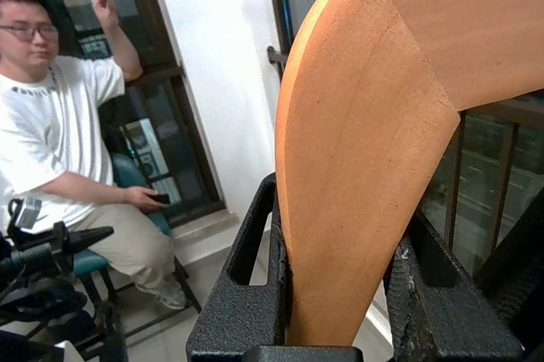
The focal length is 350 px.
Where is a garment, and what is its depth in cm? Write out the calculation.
Location: (136, 250)
Endpoints: (91, 212), (170, 273)
Span in the image = √((170 - 91)² + (273 - 212)²) = 100 px
Real span ≈ 35.4 cm
Depth = focal length × real span / span in the image = 350 × 35.4 / 100 = 123.9 cm
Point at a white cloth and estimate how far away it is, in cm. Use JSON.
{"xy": [34, 119], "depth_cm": 107.4}
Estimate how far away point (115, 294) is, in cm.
165.3
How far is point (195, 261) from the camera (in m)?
2.000
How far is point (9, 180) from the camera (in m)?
1.052
